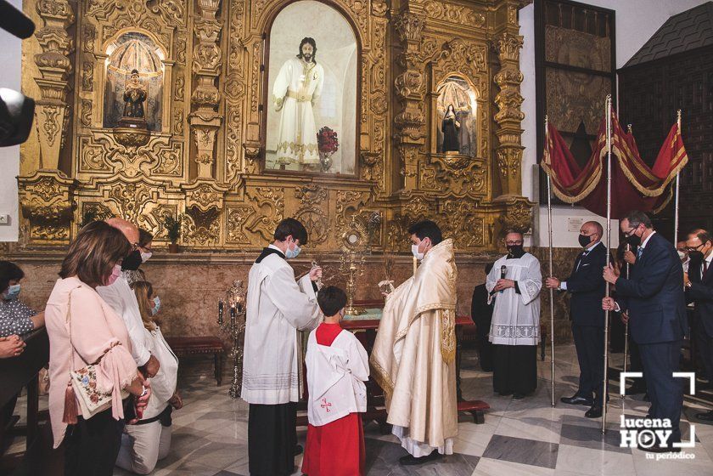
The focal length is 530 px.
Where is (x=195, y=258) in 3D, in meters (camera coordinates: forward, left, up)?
(7.14, 2.15, -0.28)

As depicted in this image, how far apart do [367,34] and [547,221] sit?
4.52 meters

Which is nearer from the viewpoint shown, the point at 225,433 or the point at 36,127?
the point at 225,433

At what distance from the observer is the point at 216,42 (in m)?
7.56

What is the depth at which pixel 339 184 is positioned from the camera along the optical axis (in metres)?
8.29

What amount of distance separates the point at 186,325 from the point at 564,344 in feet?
21.0

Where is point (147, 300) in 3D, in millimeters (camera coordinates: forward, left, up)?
(4367, 1710, -510)

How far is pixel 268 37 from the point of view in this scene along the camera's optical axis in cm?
793

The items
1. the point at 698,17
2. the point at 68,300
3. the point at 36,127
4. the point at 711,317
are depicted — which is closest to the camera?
the point at 68,300

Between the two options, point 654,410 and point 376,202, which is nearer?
point 654,410

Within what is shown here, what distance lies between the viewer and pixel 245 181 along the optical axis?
25.5 feet

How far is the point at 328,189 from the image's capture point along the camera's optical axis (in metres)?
8.23

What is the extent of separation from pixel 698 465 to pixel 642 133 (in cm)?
745

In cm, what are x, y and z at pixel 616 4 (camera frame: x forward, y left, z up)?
(1043, -508, 455)

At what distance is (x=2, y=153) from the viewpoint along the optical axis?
21.9 ft

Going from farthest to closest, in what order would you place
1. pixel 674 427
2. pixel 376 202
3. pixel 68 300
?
pixel 376 202 > pixel 674 427 > pixel 68 300

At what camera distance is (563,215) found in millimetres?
9797

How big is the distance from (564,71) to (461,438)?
7665 mm

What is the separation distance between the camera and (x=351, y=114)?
847cm

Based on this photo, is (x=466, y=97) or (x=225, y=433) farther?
(x=466, y=97)

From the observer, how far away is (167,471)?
404cm

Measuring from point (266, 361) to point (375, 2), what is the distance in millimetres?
6814

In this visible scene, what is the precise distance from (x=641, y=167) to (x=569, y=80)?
5089mm
